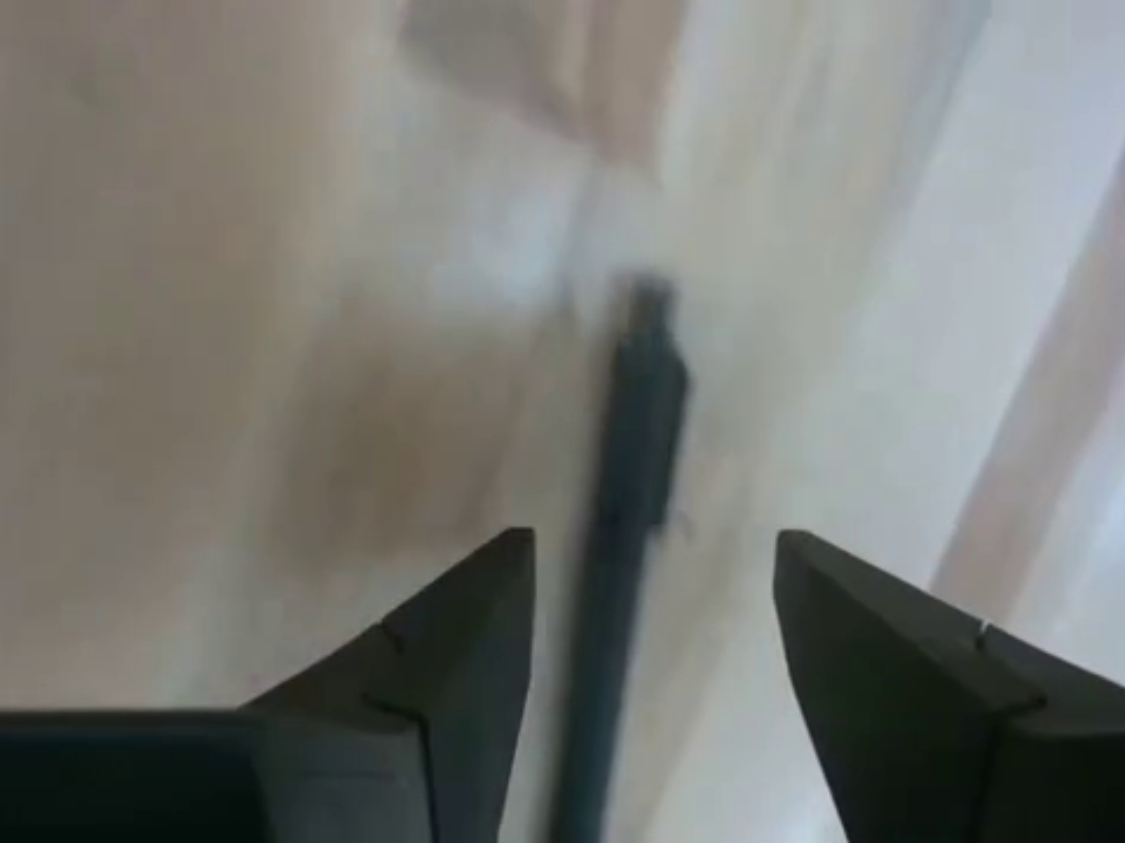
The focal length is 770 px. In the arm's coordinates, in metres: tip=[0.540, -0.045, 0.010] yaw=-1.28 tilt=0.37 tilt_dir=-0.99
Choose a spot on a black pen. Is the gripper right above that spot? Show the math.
Black pen: at (626, 490)
Spot straight below the gripper: (611, 512)
Offset right in the image ≈ 0.003 m
Offset up in the image ≈ 0.003 m
Image right, in the arm's axes = (cos(yaw), sin(yaw)) = (cos(-1.28), sin(-1.28)) = (0.287, -0.958)
Image up, in the arm's axes = (-sin(yaw), cos(yaw)) = (0.958, 0.287)
Move = offset right · image right + offset up · image up = 0.003 · (0.287, -0.958) + 0.003 · (0.958, 0.287) = (0.004, -0.002) m
Target = tip + move = (0.540, -0.045) + (0.004, -0.002) = (0.544, -0.047) m
Length of the move = √(0.004² + (-0.002)²) = 0.004 m
Lined up (within 0.02 m)? 0.004 < 0.02, so yes
